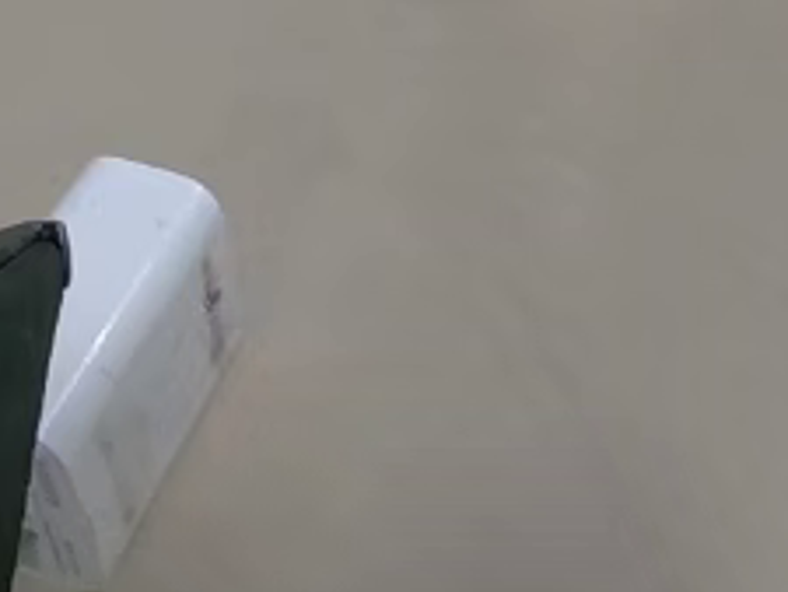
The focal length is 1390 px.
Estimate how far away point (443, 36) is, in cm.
26.2
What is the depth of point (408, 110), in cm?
24.8
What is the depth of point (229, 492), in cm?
19.6
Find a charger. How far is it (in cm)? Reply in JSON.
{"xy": [131, 366], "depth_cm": 17.6}
